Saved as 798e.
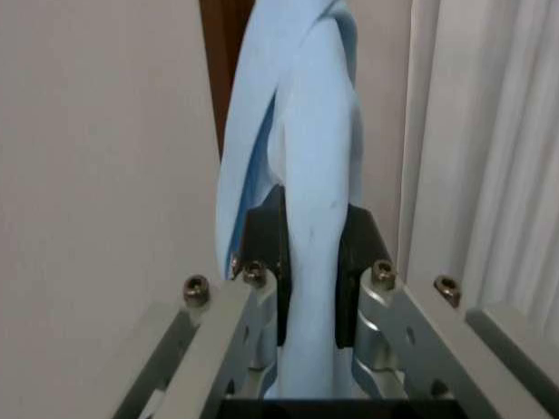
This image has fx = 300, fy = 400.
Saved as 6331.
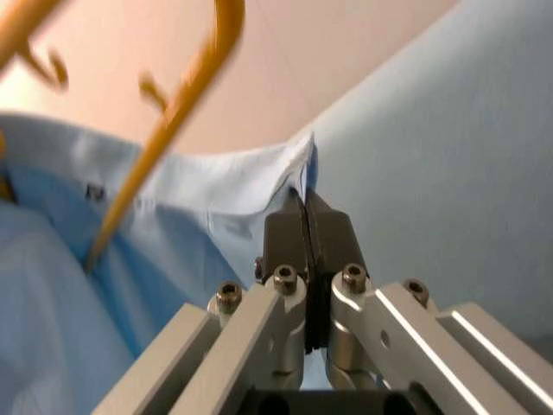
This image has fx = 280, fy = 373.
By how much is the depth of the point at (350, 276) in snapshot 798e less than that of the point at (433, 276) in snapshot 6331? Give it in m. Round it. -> 0.39
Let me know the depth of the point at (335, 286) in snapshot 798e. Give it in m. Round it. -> 0.10
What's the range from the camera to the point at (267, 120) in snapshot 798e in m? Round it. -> 0.13
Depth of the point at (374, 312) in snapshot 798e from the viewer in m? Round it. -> 0.09
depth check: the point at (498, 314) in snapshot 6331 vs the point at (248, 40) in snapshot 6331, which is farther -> point at (248, 40) in snapshot 6331
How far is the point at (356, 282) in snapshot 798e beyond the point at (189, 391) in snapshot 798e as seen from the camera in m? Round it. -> 0.04
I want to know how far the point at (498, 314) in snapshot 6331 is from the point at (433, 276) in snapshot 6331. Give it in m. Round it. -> 0.10
